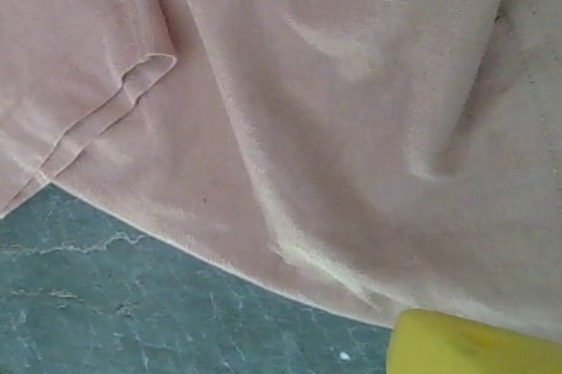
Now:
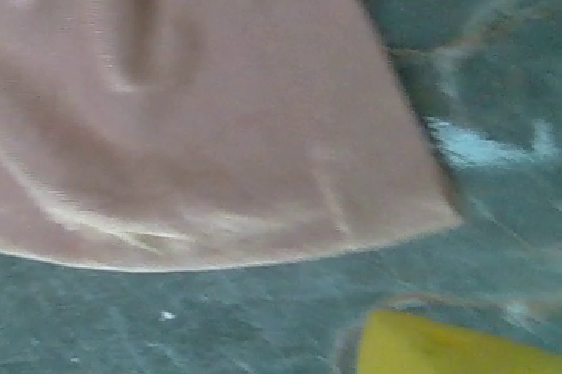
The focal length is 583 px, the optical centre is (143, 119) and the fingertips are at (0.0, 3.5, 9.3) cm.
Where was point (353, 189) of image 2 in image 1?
out of view
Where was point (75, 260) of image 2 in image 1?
[280, 288]
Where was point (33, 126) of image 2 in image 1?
[309, 177]
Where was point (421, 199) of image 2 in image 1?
out of view
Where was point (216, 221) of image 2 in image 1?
[457, 304]
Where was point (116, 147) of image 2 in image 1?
[377, 212]
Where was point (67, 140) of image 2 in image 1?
[336, 196]
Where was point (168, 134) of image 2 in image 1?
[432, 216]
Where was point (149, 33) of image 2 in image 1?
[460, 134]
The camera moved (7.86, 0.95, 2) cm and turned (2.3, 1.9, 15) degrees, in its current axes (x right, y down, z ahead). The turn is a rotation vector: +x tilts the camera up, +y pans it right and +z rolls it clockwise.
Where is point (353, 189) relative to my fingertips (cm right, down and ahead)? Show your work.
In image 1: out of view, so can't triangulate
Depth by eye ≈ 13.7 cm
Right of the camera = (x - centre x) · depth / focal length = (353 - 143) · 13.7 / 583 = 4.9 cm
Down from the camera = (y - centre y) · depth / focal length = (189 - 119) · 13.7 / 583 = 1.6 cm
From the fingertips = (right, down, depth) - fingertips = (4.9, 1.6, 13.7) - (0.0, 3.5, 9.3) = (4.9, -1.9, 4.4) cm
If I closed now, would that point be between the fingertips? no
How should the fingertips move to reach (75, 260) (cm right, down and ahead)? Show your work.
In image 1: (280, 288)
Lens distortion: small
Corrected for the turn = (280, 288) rotated by (-2.3, -1.9, -15) degrees = (303, 273)
Shift in x = 303 - 75 = 228 px
Pixels from centre = 303 - 143 = 160 px
Depth = (focal length · move right - pixels from centre · move ahead) / shift = (583 · 7.86 - 160 · 2) / 228 = (4582.38 - 320) / 228 = 4262.38 / 228 = 18.7 cm
Right of the camera = (x - centre x) · depth / focal length = (75 - 143) · 18.7 / 583 = -2.2 cm
Down from the camera = (y - centre y) · depth / focal length = (260 - 119) · 18.7 / 583 = 4.5 cm
From the fingertips = (right, down, depth) - fingertips = (-2.2, 4.5, 18.7) - (0.0, 3.5, 9.3) = (-2.2, 1.0, 9.4) cm
If I closed now, would that point be between the fingertips? no
